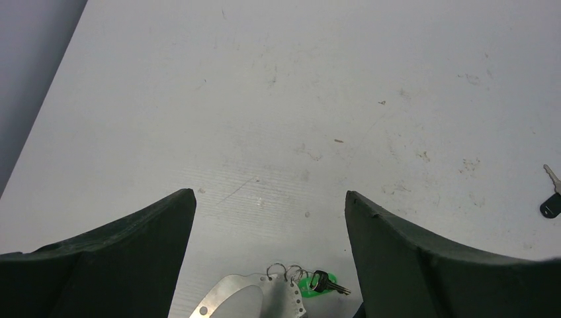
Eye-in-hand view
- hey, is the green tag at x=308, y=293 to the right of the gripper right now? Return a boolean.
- True
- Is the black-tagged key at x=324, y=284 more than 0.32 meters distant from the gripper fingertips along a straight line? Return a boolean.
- False
